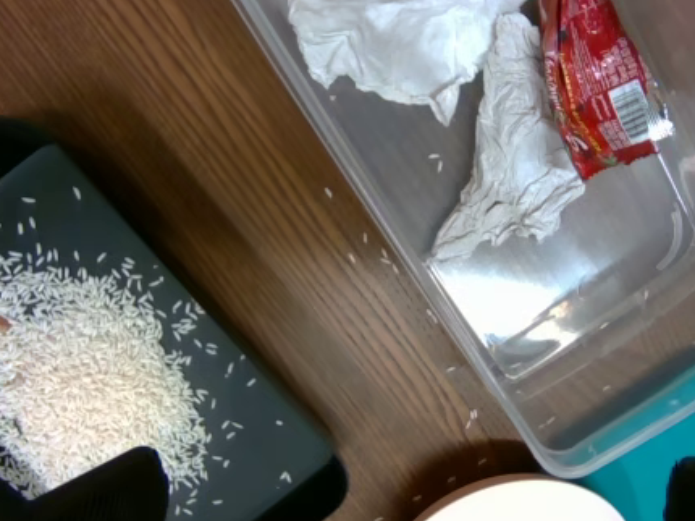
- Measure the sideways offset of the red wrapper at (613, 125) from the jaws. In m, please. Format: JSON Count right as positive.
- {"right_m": 0.106}
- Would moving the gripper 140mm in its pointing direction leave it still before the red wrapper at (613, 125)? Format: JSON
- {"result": true}
